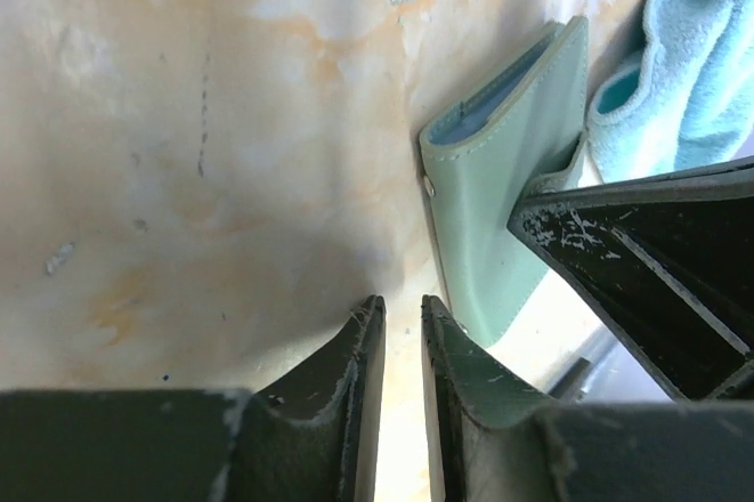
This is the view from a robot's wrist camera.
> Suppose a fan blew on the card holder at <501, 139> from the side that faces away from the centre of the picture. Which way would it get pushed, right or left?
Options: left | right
left
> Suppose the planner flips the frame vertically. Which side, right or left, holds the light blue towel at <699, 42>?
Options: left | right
right
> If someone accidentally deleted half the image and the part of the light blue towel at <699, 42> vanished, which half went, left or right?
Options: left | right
right
